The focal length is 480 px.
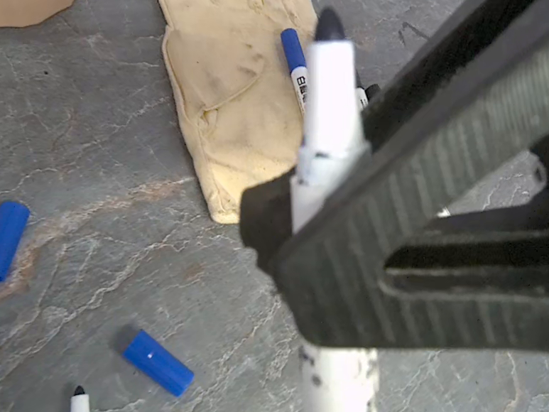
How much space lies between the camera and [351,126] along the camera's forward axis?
0.072 meters

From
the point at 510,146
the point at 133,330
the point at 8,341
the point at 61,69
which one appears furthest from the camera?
the point at 61,69

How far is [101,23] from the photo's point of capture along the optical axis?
0.321 metres

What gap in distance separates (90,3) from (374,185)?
31.5 cm

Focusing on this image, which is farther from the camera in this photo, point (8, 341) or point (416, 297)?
point (8, 341)

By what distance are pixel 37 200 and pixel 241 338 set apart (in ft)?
0.410

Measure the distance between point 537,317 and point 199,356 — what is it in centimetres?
21.6

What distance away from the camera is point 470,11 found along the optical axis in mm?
81

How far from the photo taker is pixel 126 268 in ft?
0.862

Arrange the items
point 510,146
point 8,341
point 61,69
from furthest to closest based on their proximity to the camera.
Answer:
1. point 61,69
2. point 8,341
3. point 510,146

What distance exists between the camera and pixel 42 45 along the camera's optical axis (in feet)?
0.979

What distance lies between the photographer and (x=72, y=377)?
233 mm

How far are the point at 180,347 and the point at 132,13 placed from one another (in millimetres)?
209

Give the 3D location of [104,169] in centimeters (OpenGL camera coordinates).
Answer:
(-9.2, 1.9, -28.1)

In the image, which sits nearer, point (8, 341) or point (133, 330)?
point (8, 341)

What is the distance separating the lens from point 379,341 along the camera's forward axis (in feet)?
0.230

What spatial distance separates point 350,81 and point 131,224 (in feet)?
0.726

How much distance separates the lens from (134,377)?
24.3cm

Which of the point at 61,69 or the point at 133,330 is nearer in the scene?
the point at 133,330

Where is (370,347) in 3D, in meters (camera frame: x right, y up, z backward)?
(0.015, -0.020, -0.071)

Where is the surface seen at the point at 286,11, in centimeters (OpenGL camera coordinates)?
(1.2, 14.4, -38.0)

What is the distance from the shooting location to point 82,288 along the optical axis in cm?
25.1

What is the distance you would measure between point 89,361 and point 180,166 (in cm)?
11.4
